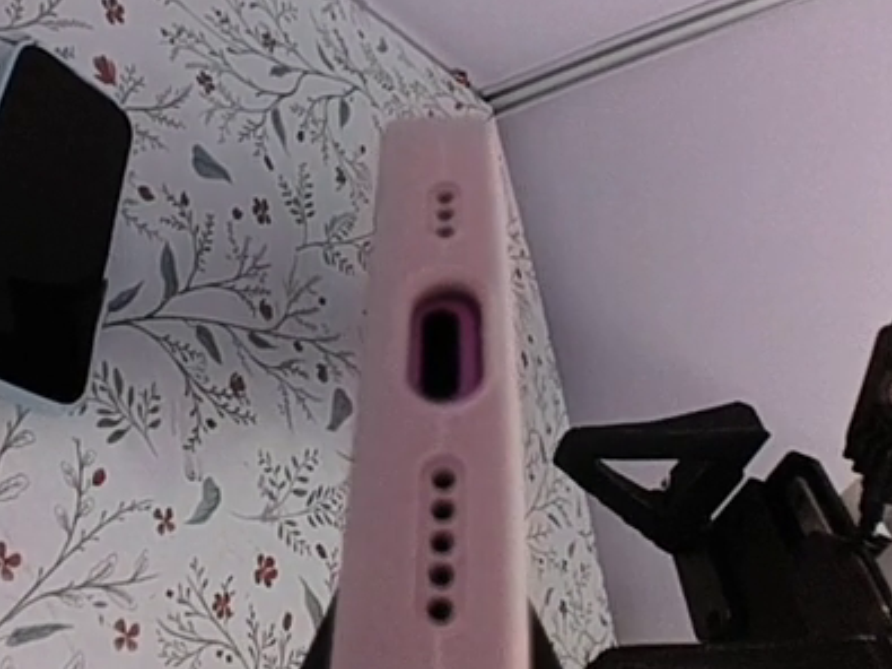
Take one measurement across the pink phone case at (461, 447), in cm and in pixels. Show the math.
Real size ≈ 1.3 cm
Edge pixels: (355, 447), (520, 447)
Apparent size = 520 - 355 = 165 px
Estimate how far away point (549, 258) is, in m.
0.921
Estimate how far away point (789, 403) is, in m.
0.767
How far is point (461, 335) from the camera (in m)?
0.064
